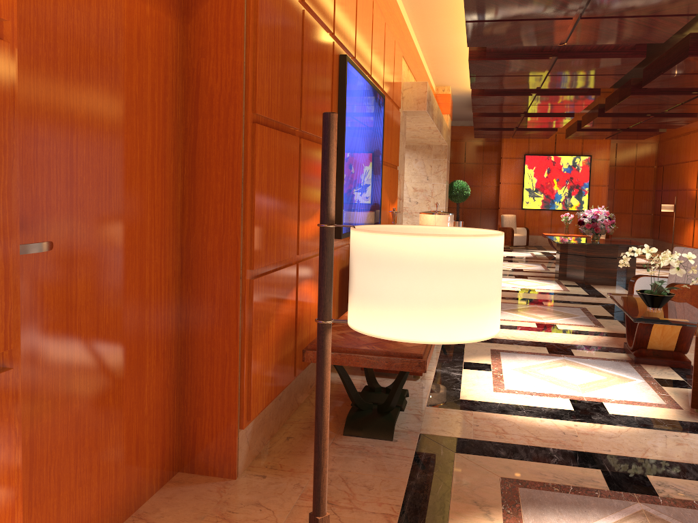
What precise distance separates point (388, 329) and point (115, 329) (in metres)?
1.86

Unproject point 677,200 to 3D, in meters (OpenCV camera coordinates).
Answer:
(9.77, -1.10, 17.95)

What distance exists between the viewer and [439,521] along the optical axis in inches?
110

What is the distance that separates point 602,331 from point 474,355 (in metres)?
2.12

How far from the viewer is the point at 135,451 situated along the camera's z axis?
9.10 ft

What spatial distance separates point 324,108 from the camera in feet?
14.3

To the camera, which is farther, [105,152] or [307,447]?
[307,447]

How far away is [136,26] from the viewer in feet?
8.64

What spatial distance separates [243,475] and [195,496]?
0.98 feet

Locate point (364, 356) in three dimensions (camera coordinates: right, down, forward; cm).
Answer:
(9, 68, 345)

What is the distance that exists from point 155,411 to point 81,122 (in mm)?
1432

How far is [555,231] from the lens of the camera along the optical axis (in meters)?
19.0

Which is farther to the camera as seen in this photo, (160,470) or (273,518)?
(160,470)

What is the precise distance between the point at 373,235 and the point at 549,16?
5.61 metres

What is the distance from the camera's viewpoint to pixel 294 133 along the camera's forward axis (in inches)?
148

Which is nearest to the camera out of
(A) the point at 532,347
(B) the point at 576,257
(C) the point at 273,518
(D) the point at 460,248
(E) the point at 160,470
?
(D) the point at 460,248

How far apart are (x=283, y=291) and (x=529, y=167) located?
16.7 m

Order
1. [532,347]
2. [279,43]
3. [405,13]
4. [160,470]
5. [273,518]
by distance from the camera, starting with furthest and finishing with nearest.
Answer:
[405,13] > [532,347] > [279,43] > [160,470] > [273,518]

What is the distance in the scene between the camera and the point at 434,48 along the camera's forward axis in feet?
36.1

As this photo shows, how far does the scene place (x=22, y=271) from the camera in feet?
6.68

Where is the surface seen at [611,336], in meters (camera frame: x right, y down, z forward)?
(2.89, 1.10, 6.67)

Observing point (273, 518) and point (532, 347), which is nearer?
point (273, 518)

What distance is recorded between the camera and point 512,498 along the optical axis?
3016 millimetres
